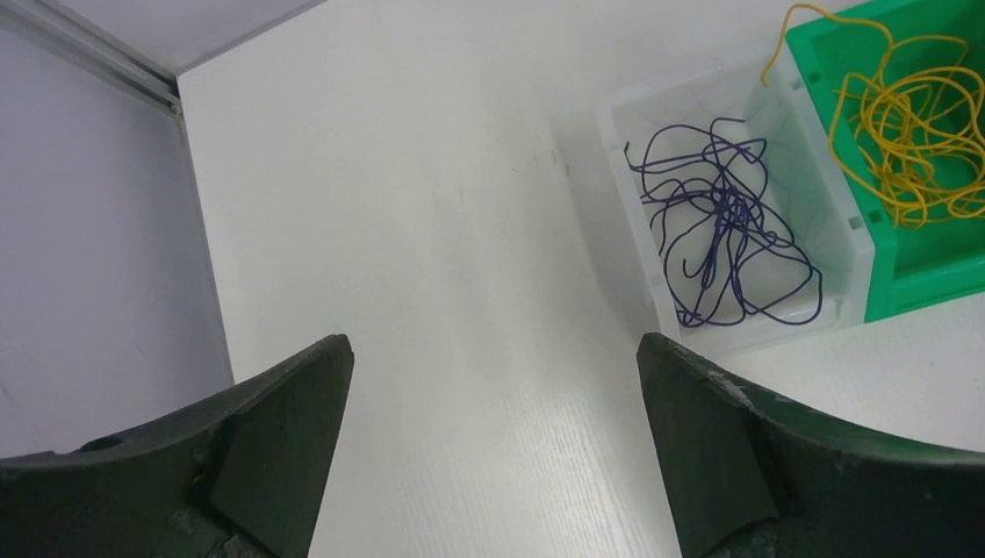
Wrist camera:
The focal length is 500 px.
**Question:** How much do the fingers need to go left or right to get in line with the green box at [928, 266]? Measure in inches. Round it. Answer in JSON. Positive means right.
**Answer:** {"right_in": 10}

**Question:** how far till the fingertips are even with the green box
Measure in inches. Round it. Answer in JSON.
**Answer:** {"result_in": 4}

